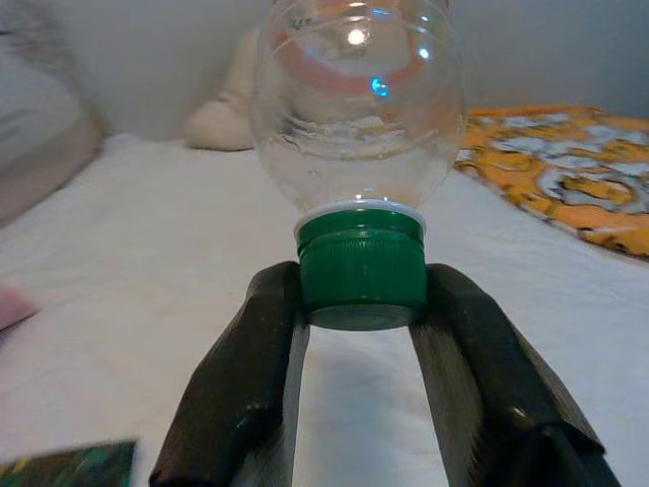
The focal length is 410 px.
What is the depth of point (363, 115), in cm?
10.4
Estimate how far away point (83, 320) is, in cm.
39.6
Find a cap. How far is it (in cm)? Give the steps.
Location: (363, 268)
Edges: (300, 276), (425, 263)
Size in the image = sqrt((425 - 300)^2 + (276 - 263)^2) = 126 px
True size: about 2.7 cm
Depth = focal length * true size / size in the image = 410 * 2.7 / 126 = 8.8 cm
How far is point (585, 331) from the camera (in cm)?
39.0
